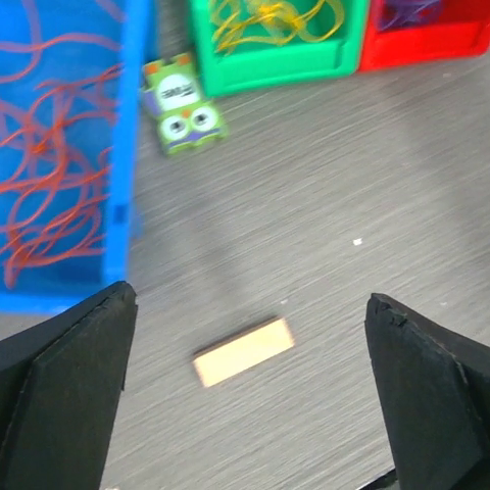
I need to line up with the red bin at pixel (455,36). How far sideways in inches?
6.4 to the right
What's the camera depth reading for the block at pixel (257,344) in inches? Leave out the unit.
13.5
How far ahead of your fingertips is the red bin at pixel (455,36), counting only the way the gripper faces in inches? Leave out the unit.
10.8
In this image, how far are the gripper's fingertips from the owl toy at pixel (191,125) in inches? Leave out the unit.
8.6
